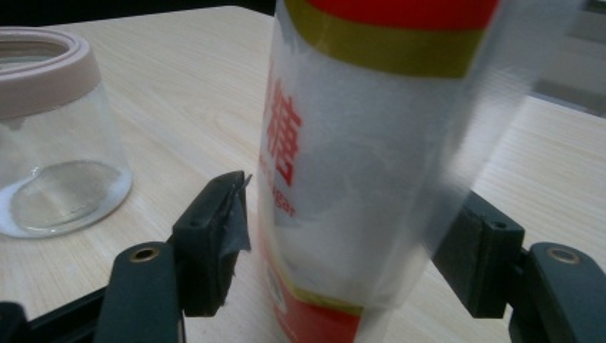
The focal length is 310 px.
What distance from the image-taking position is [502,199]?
0.23m

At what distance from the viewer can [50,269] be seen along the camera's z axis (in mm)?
161

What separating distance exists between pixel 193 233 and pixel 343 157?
0.04 m

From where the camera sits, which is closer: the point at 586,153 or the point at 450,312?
the point at 450,312

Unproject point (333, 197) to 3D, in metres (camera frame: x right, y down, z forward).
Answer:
(0.007, 0.006, 0.071)

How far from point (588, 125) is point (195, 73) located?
0.45 m

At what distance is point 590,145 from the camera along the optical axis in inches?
12.28

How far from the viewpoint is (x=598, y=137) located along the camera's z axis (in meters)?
0.33

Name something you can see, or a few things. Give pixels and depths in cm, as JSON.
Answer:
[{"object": "bag", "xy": [372, 165], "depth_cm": 6.1}]

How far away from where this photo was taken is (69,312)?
57mm

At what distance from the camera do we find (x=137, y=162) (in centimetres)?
23.4

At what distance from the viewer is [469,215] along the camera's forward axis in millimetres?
73

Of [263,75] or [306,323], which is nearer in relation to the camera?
[306,323]

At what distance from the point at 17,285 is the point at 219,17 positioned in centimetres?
53.3

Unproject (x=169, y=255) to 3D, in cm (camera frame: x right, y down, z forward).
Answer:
(-2.8, 1.7, 6.4)

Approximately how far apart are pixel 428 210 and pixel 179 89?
12.86 inches

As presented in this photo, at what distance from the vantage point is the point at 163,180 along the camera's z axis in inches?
8.68

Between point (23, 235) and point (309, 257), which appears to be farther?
point (23, 235)
